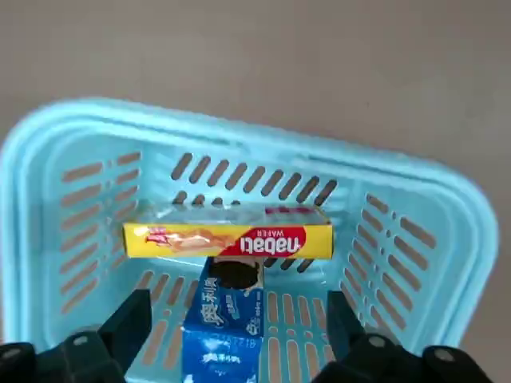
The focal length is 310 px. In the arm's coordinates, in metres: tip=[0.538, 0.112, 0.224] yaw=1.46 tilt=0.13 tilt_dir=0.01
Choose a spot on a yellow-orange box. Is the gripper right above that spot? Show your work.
Yellow-orange box: at (227, 239)
Where the gripper would land: (250, 191)
Gap right in the image ~ -0.021 m
Gap up in the image ~ -0.022 m
Image right, in the arm's axes = (cos(yaw), sin(yaw)) = (cos(1.46), sin(1.46)) = (0.111, 0.994)
Image up, in the arm's axes = (-sin(yaw), cos(yaw)) = (-0.994, 0.111)
Move = gap right * image right + gap up * image up = -0.021 * (0.111, 0.994) + (-0.022) * (-0.994, 0.111) = (0.020, -0.023) m
Target = tip + move = (0.538, 0.112) + (0.020, -0.023) = (0.558, 0.089) m
Distance to move = sqrt(0.020**2 + (-0.023)**2) = 0.030 m
Lined up (within 0.02 m)? 0.030 >= 0.02, so no
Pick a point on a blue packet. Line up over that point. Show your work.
Blue packet: at (220, 318)
Where the gripper would land: (250, 191)
Gap right in the image ~ -0.020 m
Gap up in the image ~ -0.063 m
Image right, in the arm's axes = (cos(yaw), sin(yaw)) = (cos(1.46), sin(1.46)) = (0.111, 0.994)
Image up, in the arm's axes = (-sin(yaw), cos(yaw)) = (-0.994, 0.111)
Move = gap right * image right + gap up * image up = -0.020 * (0.111, 0.994) + (-0.063) * (-0.994, 0.111) = (0.060, -0.027) m
Target = tip + move = (0.538, 0.112) + (0.060, -0.027) = (0.598, 0.085) m
Distance to move = sqrt(0.060**2 + (-0.027)**2) = 0.066 m
Lined up already (within 0.02 m)? 0.066 >= 0.02, so no
